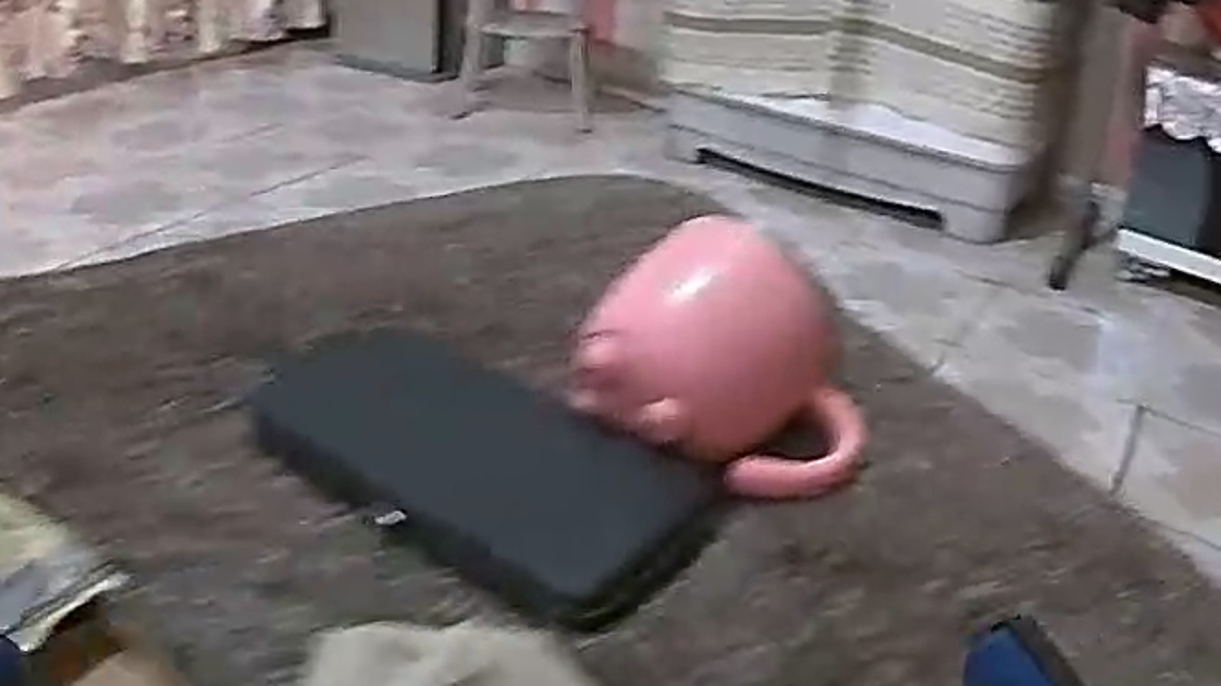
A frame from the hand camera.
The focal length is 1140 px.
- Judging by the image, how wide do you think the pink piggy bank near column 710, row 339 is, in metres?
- 0.100 metres
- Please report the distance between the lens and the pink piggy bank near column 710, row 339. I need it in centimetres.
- 36.2 centimetres
